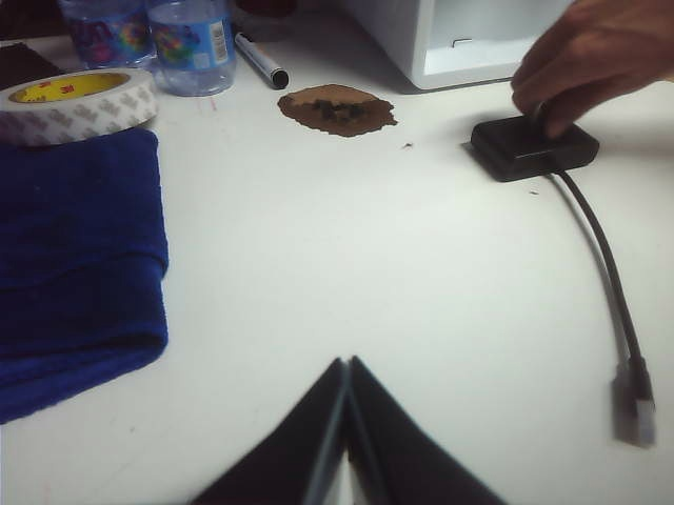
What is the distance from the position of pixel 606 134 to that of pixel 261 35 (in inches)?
13.76

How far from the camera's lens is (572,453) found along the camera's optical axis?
0.193 m

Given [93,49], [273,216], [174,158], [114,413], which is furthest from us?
[93,49]

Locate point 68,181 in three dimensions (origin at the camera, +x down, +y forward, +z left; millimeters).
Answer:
(-44, 290, 167)

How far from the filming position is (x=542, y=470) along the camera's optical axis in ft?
0.618

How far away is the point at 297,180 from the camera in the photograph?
1.080 ft

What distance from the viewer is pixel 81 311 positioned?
22.2cm

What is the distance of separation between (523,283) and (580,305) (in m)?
0.030

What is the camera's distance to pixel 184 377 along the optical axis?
0.220 metres

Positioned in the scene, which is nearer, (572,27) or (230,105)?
(572,27)

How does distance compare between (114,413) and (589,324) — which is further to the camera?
(589,324)

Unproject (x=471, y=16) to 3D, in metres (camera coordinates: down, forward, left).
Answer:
(-0.217, 0.437, -0.114)

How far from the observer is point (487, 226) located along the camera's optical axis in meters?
0.295

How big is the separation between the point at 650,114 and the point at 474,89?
0.146m

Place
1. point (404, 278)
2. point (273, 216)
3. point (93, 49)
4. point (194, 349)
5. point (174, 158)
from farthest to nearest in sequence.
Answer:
point (93, 49) > point (174, 158) > point (273, 216) > point (404, 278) > point (194, 349)

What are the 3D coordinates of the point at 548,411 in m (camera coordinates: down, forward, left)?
(0.068, 0.206, -0.087)

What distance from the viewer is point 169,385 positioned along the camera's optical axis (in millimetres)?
217

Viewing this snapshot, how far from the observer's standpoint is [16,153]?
31.5 centimetres

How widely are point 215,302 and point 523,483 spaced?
16.4 centimetres

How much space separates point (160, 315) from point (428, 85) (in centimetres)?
30.6

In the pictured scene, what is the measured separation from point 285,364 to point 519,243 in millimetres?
155

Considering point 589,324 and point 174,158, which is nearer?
point 589,324

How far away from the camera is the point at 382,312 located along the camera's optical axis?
0.246 meters
